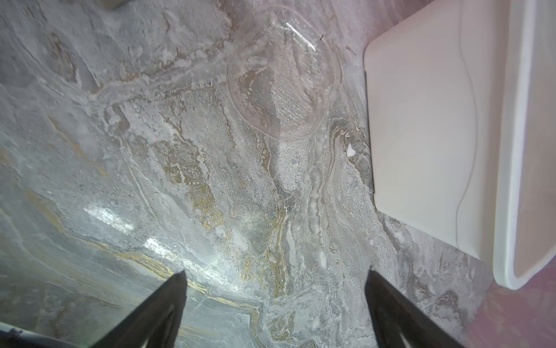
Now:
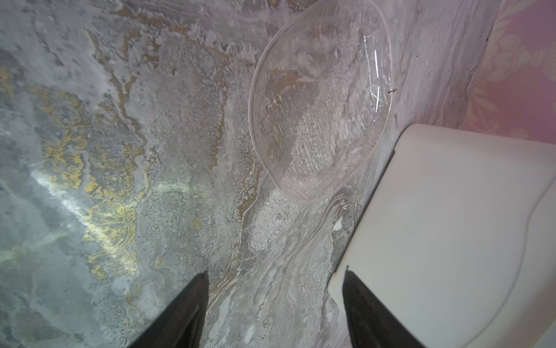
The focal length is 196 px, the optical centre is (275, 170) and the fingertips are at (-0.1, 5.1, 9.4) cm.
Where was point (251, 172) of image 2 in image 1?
[258, 140]
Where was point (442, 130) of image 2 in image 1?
[388, 32]
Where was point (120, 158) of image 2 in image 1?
[191, 161]
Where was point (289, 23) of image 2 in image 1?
[234, 49]
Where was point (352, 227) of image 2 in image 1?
[367, 148]
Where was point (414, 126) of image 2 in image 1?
[370, 43]
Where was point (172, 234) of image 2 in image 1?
[232, 194]
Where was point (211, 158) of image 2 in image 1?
[231, 142]
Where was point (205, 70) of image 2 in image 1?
[206, 99]
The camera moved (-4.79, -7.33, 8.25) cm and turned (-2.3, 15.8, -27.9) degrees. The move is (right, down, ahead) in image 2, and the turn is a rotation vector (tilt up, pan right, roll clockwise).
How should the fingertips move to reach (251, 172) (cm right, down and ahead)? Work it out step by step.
Same point in image 1: (258, 140)
Lens distortion: small
Without the rotation = (258, 140) rotated by (2.3, -15.8, 27.9) degrees = (222, 112)
Parallax in y = 112 - 172 = -60 px
Pixels from centre = 112 - 170 = -58 px
Depth = (focal length * move down - pixels from centre * move ahead) / parallax = (196 * (-7.33) - (-58) * 8.25) / (-60) = (-1436.68 - (-478.5)) / (-60) = -958.18 / (-60) = 16.0 cm
Right of the camera = (x - centre x) * depth / focal length = (251 - 275) * 16.0 / 196 = -2.0 cm
Down from the camera = (y - centre y) * depth / focal length = (172 - 170) * 16.0 / 196 = 0.2 cm
From the fingertips = (right, down, depth) - fingertips = (-2.0, 0.2, 16.0) - (-0.1, 5.1, 9.4) = (-1.9, -4.9, 6.6) cm
Is that point where the fingertips would close? no
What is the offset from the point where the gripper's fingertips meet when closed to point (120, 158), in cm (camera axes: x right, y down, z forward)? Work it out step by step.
Same point in image 1: (191, 161)
Lens distortion: small
Without the rotation = (191, 161) rotated by (2.3, -15.8, 27.9) degrees = (138, 91)
Parallax in y = 91 - 158 = -67 px
Pixels from centre = 91 - 170 = -79 px
Depth = (focal length * move down - pixels from centre * move ahead) / parallax = (196 * (-7.33) - (-79) * 8.25) / (-67) = (-1436.68 - (-651.75)) / (-67) = -784.93 / (-67) = 11.7 cm
Right of the camera = (x - centre x) * depth / focal length = (120 - 275) * 11.7 / 196 = -9.3 cm
Down from the camera = (y - centre y) * depth / focal length = (158 - 170) * 11.7 / 196 = -0.7 cm
From the fingertips = (right, down, depth) - fingertips = (-9.3, -0.7, 11.7) - (-0.1, 5.1, 9.4) = (-9.2, -5.8, 2.3) cm
Is that point where the fingertips would close? no
